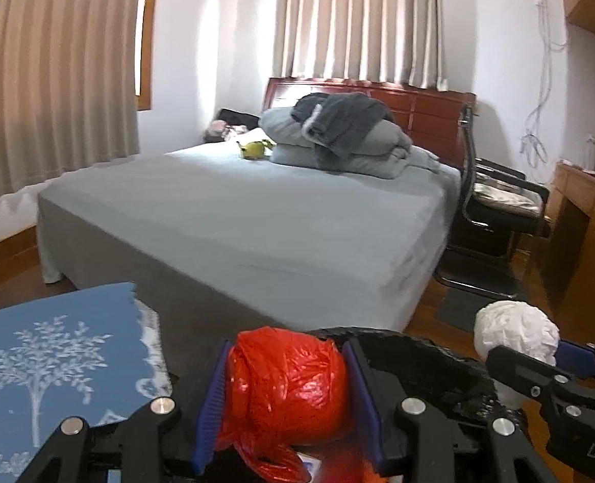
How far off is the red bag at pixel x=287, y=386 from whoever took this picture? Round it. Don't use digits.

nine centimetres

Between the surface at x=453, y=104 and the red bag at pixel x=287, y=386, how far is it? Round it. Don't use digits.

two hundred thirty-eight centimetres

Looking at this photo, is the surface at x=77, y=329 or the surface at x=235, y=156 farther from where the picture was taken?

the surface at x=235, y=156

Depth difference? the surface at x=302, y=169 vs. the surface at x=451, y=442. Round it. Don't use digits.

one hundred forty-nine centimetres

